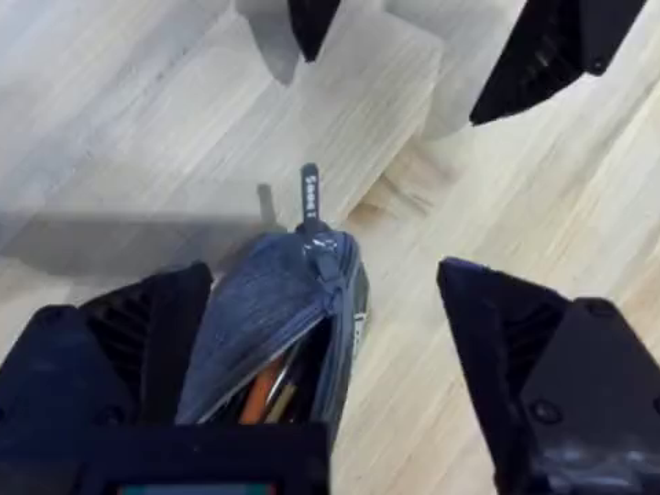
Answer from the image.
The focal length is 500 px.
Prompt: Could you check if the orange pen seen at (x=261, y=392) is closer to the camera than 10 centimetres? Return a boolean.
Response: false

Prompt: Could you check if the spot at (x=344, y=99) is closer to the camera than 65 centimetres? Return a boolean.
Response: true

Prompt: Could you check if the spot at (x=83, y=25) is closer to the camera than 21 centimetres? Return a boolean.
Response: false

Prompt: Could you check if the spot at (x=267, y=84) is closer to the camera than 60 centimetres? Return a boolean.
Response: true

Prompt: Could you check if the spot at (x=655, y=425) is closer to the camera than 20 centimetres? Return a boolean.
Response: true

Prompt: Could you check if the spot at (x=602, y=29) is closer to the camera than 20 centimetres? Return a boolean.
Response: false

